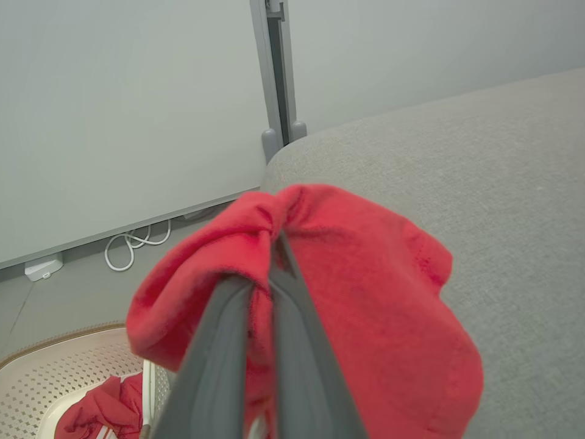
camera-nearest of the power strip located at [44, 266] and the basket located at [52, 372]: The basket
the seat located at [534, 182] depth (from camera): 12 inches
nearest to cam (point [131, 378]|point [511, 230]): Point [511, 230]
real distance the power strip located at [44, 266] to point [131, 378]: 20 inches
